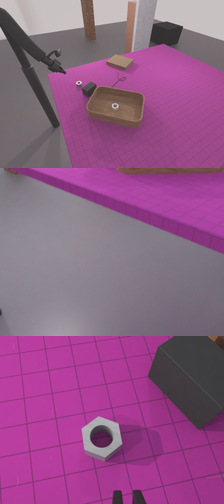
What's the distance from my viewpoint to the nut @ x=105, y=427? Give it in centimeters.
Approximately 25.6 centimeters
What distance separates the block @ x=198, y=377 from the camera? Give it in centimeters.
Approximately 23.3 centimeters
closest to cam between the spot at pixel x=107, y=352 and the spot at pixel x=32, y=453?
The spot at pixel x=32, y=453
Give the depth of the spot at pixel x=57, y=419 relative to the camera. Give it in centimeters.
Approximately 27.2 centimeters
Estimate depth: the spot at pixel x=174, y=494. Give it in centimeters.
Approximately 24.8 centimeters
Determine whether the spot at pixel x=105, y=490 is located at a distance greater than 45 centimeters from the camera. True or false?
False
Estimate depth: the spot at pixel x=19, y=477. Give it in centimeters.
Approximately 24.6 centimeters
